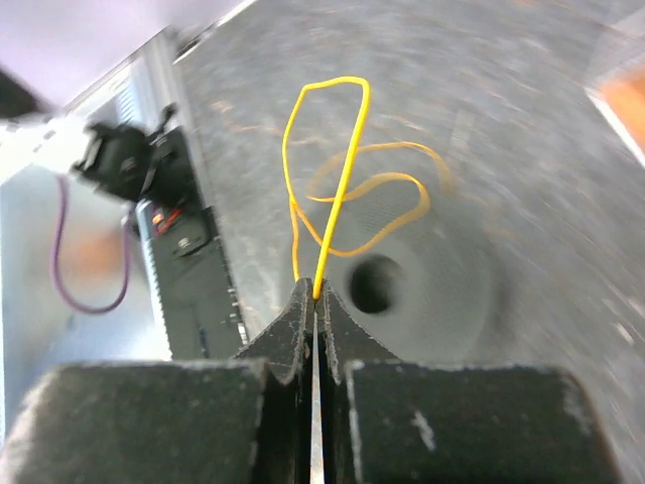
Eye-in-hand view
How far away does the point at (36, 435) sit from the point where this was shot?
The camera is separated from the point at (36, 435) by 3.0 centimeters.
What's farther from the viewpoint: the point at (82, 277) or the point at (201, 239)?
Between the point at (82, 277) and the point at (201, 239), the object deeper in the scene is the point at (82, 277).
Of the point at (216, 98) and the point at (296, 162), which one is farther from the camera?
Between the point at (216, 98) and the point at (296, 162), the one that lies farther from the camera is the point at (216, 98).
is the point at (574, 94) further away than 15 centimeters from cam
Yep
depth from camera for the point at (61, 70)
The distance between the camera and the point at (61, 70) comes out to 67.5 centimeters.
